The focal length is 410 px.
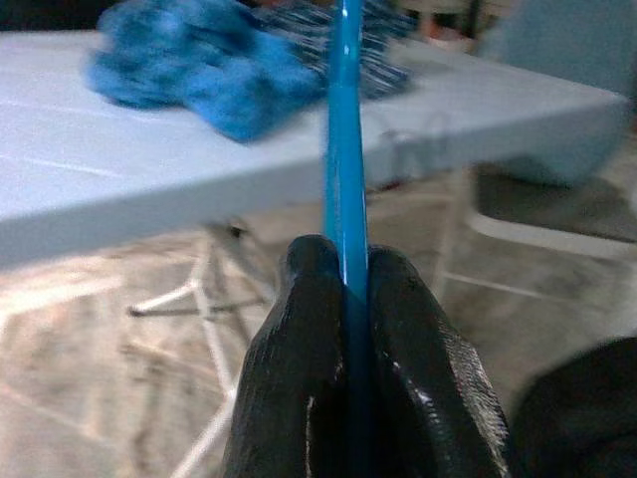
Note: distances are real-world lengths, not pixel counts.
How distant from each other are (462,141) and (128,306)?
106.7 cm

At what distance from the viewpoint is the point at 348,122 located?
116 mm

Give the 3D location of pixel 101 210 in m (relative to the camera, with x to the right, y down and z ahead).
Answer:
(-0.148, -0.020, 0.270)

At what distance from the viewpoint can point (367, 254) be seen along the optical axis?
3.45 inches

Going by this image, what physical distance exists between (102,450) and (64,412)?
141 mm

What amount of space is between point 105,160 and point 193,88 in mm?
98

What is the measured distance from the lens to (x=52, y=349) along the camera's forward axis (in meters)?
1.03

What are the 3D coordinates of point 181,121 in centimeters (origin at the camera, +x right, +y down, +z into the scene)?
(-12.9, -11.0, 37.4)

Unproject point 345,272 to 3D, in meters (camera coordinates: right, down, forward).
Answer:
(0.005, 0.007, 0.084)

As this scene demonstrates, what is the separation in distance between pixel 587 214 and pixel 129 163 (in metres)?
0.92

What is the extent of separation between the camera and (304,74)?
1.300ft

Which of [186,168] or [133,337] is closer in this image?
[186,168]

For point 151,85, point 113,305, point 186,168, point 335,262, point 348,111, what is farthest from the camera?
point 113,305

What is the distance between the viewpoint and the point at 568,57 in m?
0.89

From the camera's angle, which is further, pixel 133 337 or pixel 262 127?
pixel 133 337

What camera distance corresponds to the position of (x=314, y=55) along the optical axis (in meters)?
0.44

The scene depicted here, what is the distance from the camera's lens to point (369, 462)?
0.218 feet

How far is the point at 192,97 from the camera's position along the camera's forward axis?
356 millimetres

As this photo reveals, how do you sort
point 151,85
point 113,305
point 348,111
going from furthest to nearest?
point 113,305 → point 151,85 → point 348,111

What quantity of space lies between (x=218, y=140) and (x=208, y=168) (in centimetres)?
4.9

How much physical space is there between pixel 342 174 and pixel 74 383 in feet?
3.59

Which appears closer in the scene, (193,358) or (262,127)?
(262,127)

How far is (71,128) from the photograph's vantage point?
0.37 metres
